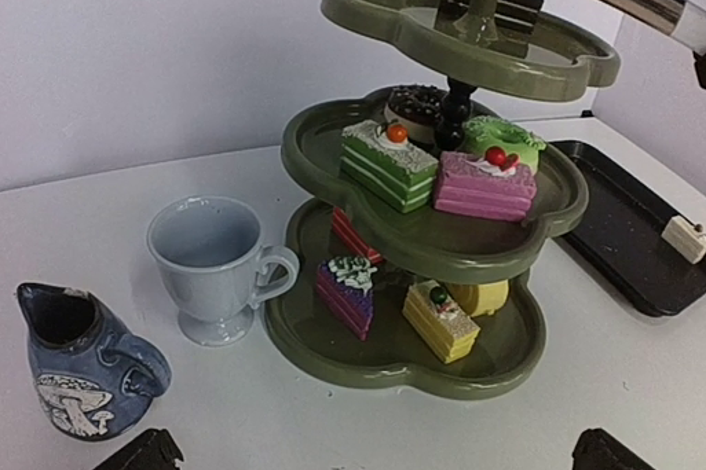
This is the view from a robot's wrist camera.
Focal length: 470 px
Best lateral move for the gripper to line up with the red cherry at (496, 154): right.
Which way the green cake at (388, 166) moves to reach the red cherry at (496, 154), left or right in the image: right.
